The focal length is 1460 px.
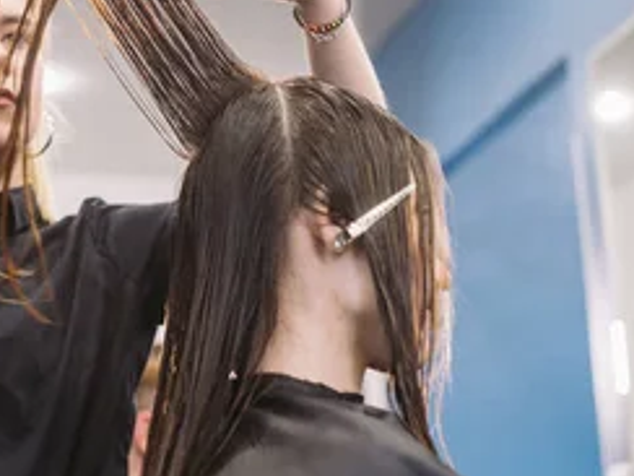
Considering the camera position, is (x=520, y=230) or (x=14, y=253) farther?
(x=520, y=230)

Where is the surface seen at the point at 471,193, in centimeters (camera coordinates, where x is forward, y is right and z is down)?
(535, 56, -16)

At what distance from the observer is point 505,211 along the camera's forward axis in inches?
197

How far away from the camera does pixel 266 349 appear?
128cm

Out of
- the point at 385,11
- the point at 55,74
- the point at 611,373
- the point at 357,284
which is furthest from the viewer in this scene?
the point at 385,11

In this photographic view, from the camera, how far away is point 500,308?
5.02 metres

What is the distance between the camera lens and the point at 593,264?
4.21 meters

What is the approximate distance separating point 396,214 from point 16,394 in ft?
1.31

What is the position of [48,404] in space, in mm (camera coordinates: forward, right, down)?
(1379, -255, 158)

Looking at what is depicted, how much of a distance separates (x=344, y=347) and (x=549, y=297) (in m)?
3.35

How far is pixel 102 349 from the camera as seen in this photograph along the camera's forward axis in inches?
56.5

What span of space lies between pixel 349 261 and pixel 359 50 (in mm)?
296

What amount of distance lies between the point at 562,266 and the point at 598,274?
287 millimetres

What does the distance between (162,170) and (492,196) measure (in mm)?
2069

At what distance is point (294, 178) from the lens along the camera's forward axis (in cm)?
130

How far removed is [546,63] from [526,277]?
72cm

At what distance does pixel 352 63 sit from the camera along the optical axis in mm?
1498

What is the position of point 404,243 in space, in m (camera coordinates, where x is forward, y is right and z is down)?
(1.31, 0.08, 0.00)

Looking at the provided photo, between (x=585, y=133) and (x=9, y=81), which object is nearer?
(x=9, y=81)

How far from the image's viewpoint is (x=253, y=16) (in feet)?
13.7

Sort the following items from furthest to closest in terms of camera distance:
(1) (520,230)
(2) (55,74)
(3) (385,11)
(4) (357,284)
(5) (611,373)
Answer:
1. (3) (385,11)
2. (1) (520,230)
3. (5) (611,373)
4. (2) (55,74)
5. (4) (357,284)

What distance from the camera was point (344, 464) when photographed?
1.16 m

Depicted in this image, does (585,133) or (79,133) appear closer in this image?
(585,133)
